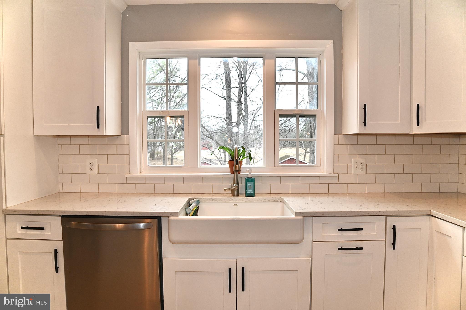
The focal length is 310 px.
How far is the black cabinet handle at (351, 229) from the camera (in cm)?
179.5
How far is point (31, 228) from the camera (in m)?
1.810
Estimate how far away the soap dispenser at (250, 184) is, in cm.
233.6
